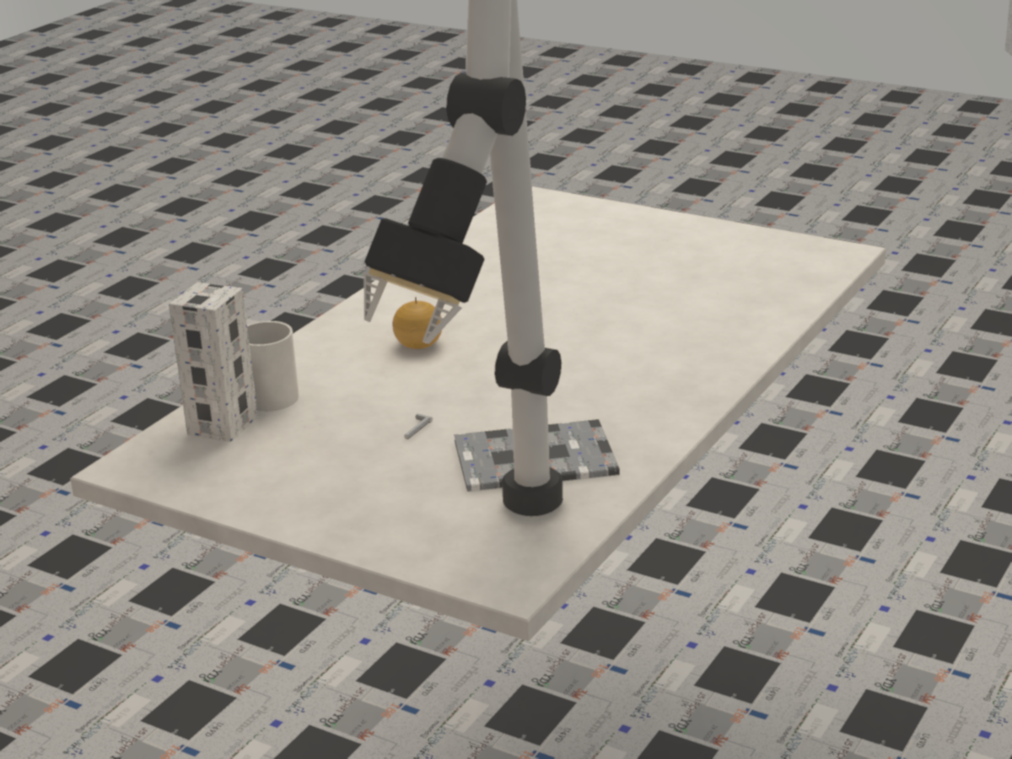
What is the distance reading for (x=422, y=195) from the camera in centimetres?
168.3

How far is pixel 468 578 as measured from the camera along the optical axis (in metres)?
1.954

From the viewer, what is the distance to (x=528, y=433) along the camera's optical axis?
2.028m

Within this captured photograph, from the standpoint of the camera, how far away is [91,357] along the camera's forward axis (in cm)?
463.4

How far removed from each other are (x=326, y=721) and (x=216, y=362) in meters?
1.193

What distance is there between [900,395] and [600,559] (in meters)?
2.421

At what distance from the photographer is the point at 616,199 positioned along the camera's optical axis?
18.158 ft

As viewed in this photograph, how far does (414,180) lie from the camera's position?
5.765 m

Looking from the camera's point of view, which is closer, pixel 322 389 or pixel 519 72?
pixel 519 72

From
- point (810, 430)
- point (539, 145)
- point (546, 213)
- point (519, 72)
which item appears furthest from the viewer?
point (539, 145)

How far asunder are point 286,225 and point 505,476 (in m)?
3.482

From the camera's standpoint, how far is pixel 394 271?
5.516ft

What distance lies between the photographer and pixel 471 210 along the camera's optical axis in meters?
1.686

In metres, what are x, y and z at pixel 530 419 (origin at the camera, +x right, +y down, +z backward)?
(0.029, 0.048, -2.019)

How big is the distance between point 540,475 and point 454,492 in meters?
0.129

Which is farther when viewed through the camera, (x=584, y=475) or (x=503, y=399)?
(x=503, y=399)

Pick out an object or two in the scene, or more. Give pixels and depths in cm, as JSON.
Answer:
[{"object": "box", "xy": [213, 361], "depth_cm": 221.1}, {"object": "book", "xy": [567, 454], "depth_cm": 218.1}]

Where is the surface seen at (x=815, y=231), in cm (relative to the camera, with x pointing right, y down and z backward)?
(95.6, -45.8, -523.1)
